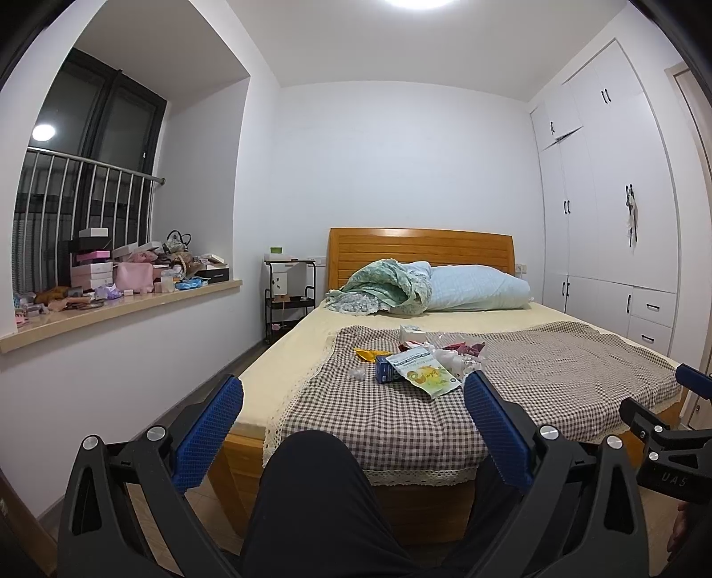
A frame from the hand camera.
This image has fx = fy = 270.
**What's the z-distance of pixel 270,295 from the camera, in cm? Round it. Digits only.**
214

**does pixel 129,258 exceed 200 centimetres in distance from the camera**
No

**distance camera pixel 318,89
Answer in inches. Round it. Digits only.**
88

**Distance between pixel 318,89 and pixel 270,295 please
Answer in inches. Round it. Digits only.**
86

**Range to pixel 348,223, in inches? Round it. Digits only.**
94

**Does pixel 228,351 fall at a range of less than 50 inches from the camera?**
No

